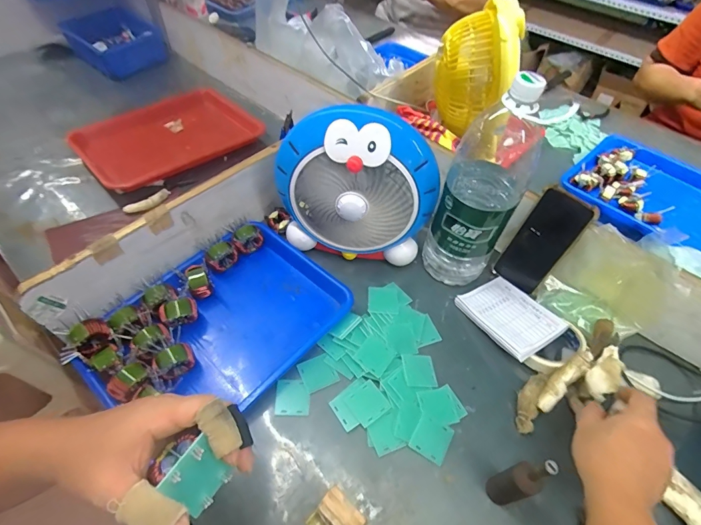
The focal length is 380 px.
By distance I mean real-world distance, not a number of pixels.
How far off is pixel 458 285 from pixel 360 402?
9.93 inches

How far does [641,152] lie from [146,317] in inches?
38.94

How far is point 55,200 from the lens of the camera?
0.723 meters

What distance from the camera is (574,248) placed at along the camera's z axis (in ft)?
1.828

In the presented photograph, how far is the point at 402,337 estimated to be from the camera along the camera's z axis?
56.3 cm

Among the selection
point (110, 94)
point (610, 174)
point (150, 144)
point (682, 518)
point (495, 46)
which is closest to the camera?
point (682, 518)

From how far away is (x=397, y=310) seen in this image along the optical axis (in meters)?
0.592

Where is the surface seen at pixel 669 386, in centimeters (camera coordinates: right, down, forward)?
(44.5, 17.3, 53.6)

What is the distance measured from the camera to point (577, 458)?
0.393 meters

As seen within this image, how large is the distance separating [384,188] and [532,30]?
7.178 ft

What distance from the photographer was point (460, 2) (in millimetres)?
1308

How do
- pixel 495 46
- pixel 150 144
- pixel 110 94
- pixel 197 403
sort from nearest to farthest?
pixel 197 403 < pixel 495 46 < pixel 150 144 < pixel 110 94

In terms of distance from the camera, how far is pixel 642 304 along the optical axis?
54.0cm

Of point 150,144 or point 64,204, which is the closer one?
point 64,204

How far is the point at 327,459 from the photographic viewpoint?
46.6 cm

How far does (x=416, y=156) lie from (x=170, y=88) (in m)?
0.866

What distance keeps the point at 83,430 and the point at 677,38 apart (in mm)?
1487

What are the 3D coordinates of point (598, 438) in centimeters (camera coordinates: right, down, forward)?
(25.3, 17.9, 39.2)

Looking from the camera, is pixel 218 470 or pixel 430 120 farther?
pixel 430 120

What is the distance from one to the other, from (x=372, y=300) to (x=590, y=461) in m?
0.330

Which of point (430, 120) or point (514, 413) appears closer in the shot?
point (514, 413)

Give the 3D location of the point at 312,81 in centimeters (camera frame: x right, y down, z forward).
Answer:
(-8.9, -42.0, 89.1)

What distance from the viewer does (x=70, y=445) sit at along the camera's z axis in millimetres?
289
